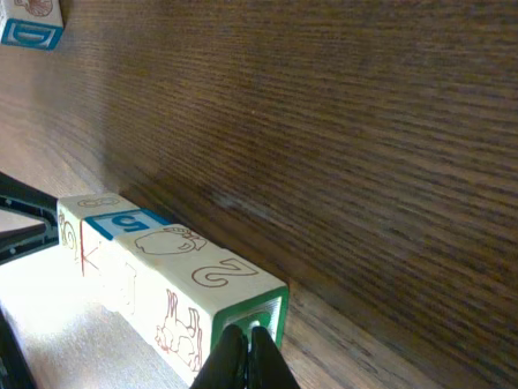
Operator: The gripper tips — how far from the animal drawing at (x=179, y=336)? Measure in inches. Reply in plain English.
Robot: Approximately 0.9in.
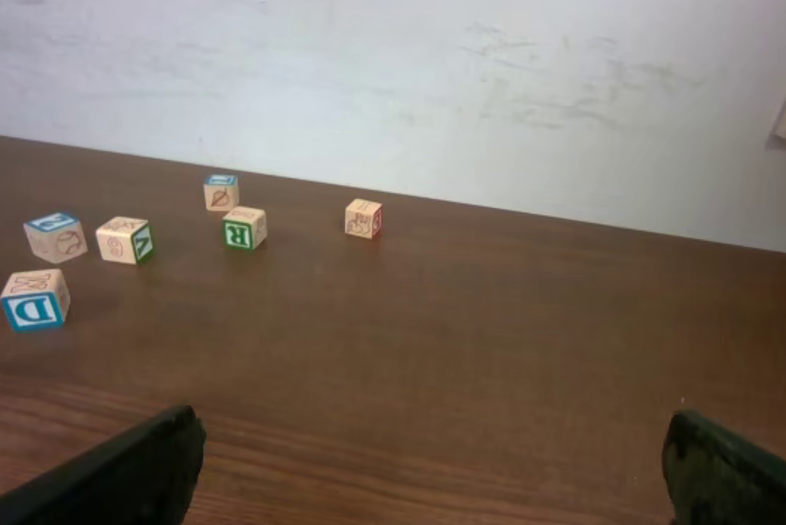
Operator: The gripper tips — how far from the small pale natural-wood alphabet cube at (x=124, y=235)? Measure in inches. Reply in plain English.
Robot: Approximately 16.2in.
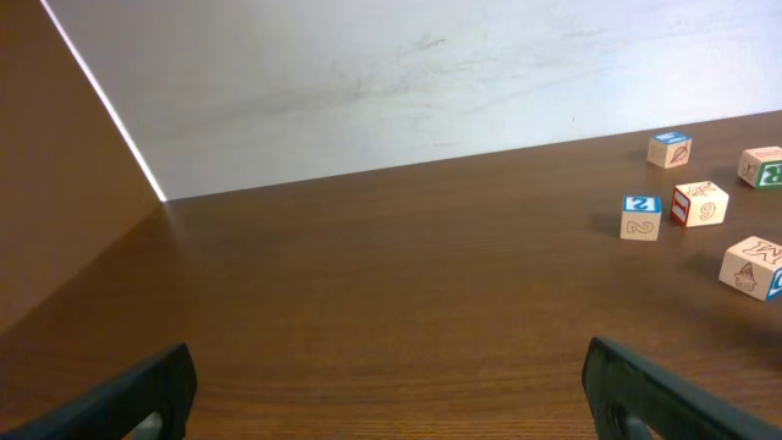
Operator: The gripper tips — how far from the small pale natural-wood alphabet cube at (x=750, y=273)? Measure in inches. Reply in plain English.
Robot: Approximately 12.6in.
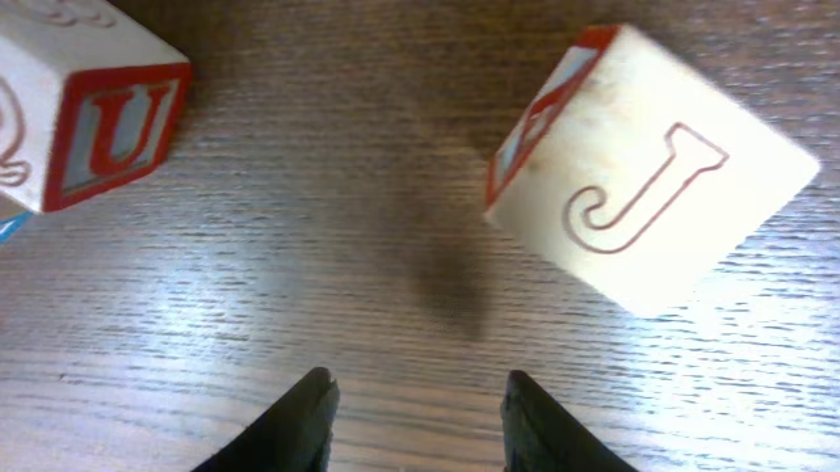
Operator: The gripper tips — how far from the small pale natural-wood alphabet cube at (x=643, y=172)? Measure in inches. Reply in plain English.
Robot: Approximately 2.6in.
